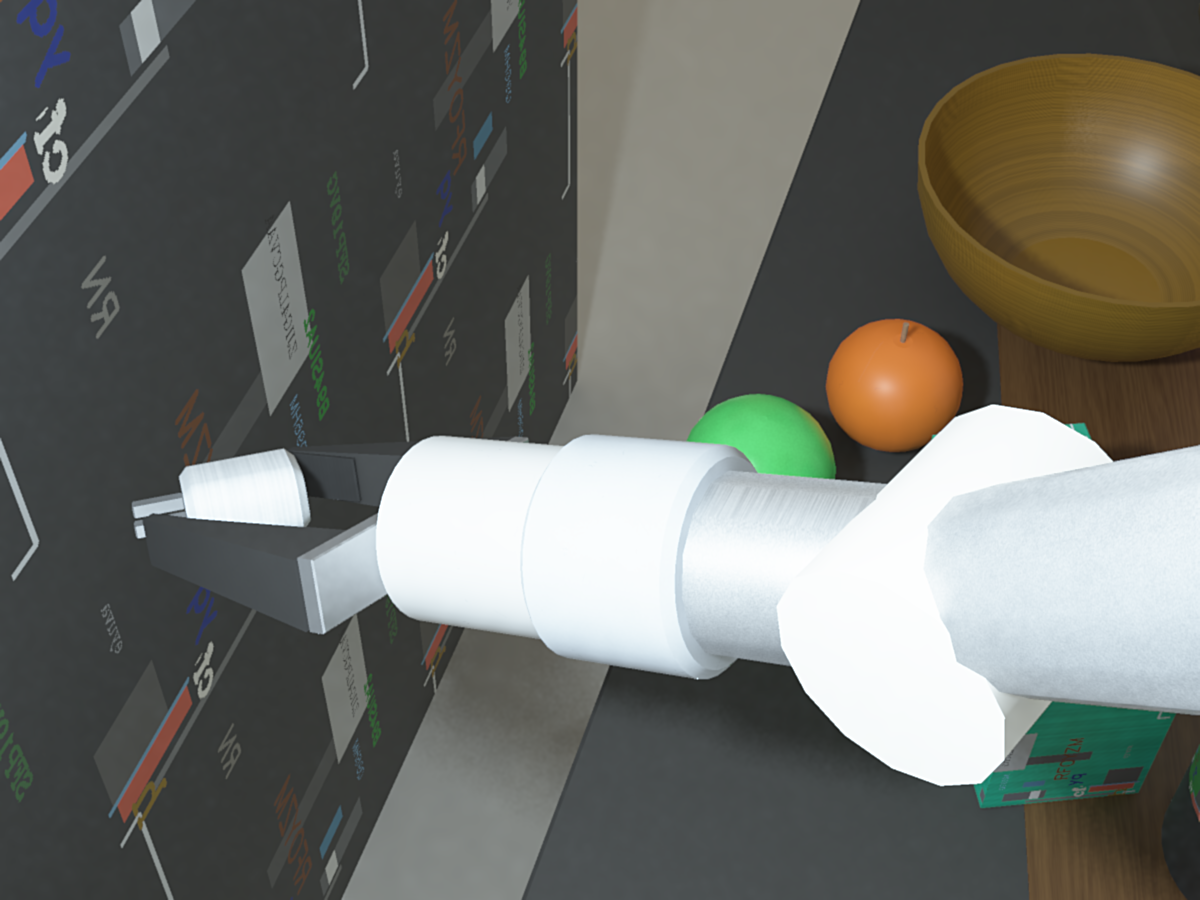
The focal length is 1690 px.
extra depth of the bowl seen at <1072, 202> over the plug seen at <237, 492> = 0.323 m
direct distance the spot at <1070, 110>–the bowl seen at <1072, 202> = 0.047 m
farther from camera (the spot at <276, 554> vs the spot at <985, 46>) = the spot at <985, 46>
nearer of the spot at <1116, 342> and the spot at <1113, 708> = the spot at <1113, 708>
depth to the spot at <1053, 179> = 0.879 m
